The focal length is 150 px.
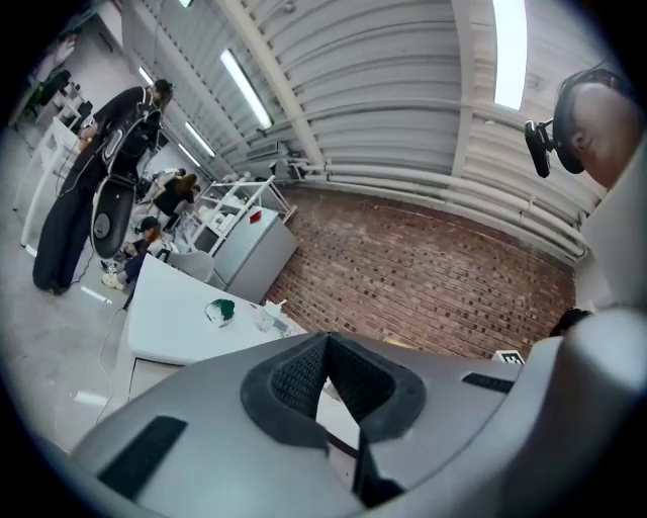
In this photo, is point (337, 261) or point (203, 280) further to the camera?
point (337, 261)

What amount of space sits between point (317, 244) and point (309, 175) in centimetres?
124.9

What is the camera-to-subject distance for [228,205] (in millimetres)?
2012

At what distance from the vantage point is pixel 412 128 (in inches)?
48.88

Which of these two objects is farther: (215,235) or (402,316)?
(215,235)

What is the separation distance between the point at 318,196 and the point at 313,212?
363 millimetres

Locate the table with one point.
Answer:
(167, 316)

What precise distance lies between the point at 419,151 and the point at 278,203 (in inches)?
78.18

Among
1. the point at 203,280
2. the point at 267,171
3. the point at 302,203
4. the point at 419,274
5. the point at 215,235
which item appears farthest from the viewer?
the point at 267,171

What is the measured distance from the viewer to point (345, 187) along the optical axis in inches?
86.59

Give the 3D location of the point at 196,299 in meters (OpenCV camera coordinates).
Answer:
(-0.591, 0.200, 0.563)

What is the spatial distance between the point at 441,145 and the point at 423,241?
3.639 ft

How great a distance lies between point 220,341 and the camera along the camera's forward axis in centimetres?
44.2

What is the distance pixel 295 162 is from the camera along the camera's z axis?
2344 millimetres

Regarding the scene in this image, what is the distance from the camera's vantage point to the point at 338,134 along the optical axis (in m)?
1.79

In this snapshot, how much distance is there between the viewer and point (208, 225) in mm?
1987

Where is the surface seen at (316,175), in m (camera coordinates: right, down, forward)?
(-0.136, -1.280, 2.244)

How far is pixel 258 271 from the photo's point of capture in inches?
60.77
